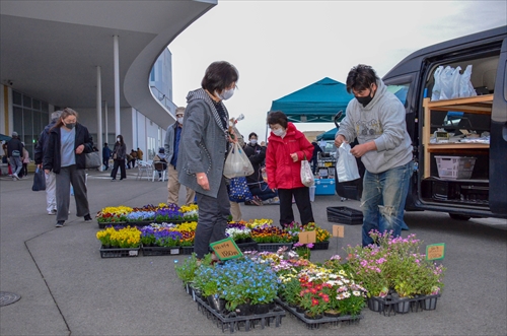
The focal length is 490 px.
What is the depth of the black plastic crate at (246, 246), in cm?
582.4
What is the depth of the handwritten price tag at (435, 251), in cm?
403.9
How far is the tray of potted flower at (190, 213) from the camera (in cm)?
794.5
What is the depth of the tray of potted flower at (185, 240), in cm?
586.3
